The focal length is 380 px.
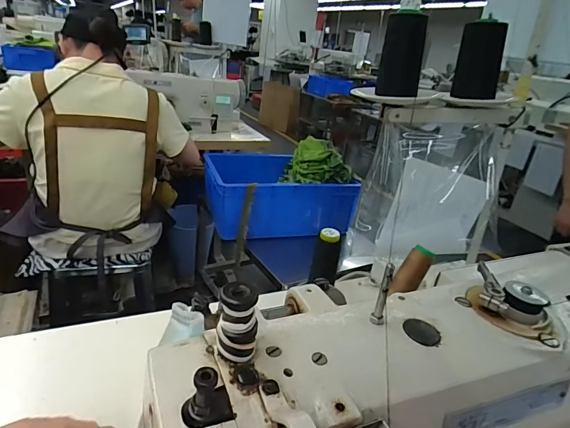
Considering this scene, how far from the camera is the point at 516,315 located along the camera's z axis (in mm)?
243

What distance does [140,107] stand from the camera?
3.474ft

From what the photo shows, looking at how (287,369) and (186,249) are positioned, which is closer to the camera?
(287,369)

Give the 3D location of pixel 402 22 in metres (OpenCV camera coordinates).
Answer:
(0.146, -0.237, 0.477)

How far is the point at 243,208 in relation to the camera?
4.431 feet

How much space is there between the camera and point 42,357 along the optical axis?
1.474 ft

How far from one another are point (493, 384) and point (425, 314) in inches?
1.95

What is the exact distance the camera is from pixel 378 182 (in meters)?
0.66

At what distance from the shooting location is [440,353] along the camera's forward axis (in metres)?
0.21

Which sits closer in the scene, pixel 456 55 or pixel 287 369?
pixel 287 369

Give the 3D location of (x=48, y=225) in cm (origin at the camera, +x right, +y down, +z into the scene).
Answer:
(-68.1, 3.4, 110.4)

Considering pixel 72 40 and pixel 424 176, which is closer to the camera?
pixel 424 176

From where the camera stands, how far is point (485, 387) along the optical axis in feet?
0.69

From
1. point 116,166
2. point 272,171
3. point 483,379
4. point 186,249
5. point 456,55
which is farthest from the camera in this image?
point 186,249

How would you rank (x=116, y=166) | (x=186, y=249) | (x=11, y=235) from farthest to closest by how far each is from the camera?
(x=186, y=249) > (x=11, y=235) > (x=116, y=166)

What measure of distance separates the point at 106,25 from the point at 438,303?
115.6cm

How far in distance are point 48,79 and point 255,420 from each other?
108.5 cm

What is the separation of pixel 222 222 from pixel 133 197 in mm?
373

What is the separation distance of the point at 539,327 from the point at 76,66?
114.3cm

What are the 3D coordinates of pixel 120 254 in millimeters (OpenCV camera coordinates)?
(-520, 129, 1213)

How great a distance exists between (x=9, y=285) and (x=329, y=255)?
155.9cm

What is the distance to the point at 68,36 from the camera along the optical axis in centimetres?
110.2

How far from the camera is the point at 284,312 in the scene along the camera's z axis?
252mm
